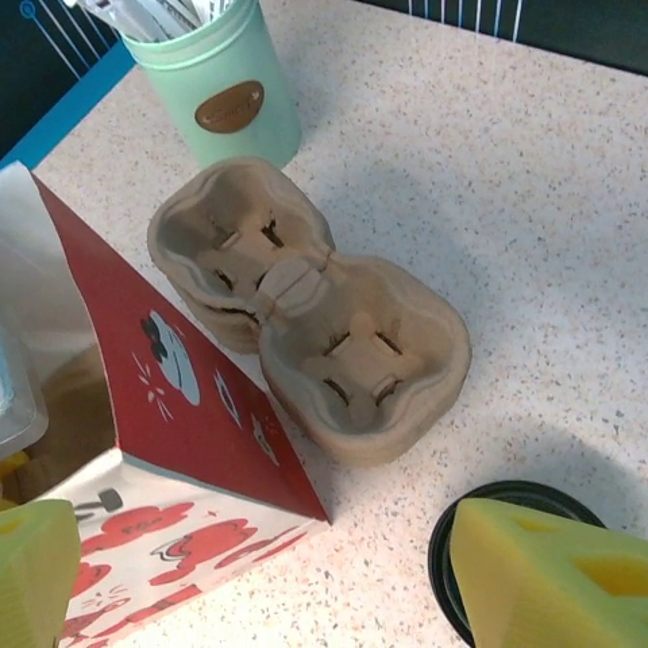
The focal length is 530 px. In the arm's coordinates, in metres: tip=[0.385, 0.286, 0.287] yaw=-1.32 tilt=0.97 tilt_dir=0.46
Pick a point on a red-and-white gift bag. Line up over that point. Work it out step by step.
Red-and-white gift bag: at (189, 489)
Spot straight below the gripper: (390, 580)
Error right in the image ≈ -0.041 m
Error up in the image ≈ 0.020 m
Image right, in the arm's axes = (cos(yaw), sin(yaw)) = (cos(-1.32), sin(-1.32)) = (0.248, -0.969)
Image up, in the arm's axes = (-sin(yaw), cos(yaw)) = (0.969, 0.248)
Move = error right × image right + error up × image up = -0.041 × (0.248, -0.969) + 0.020 × (0.969, 0.248) = (0.009, 0.045) m
New position = tip + move = (0.385, 0.286) + (0.009, 0.045) = (0.394, 0.331) m
Distance to move = √(0.009² + 0.045²) = 0.046 m
Already lined up (within 0.02 m)? 0.046 ≥ 0.02, so no
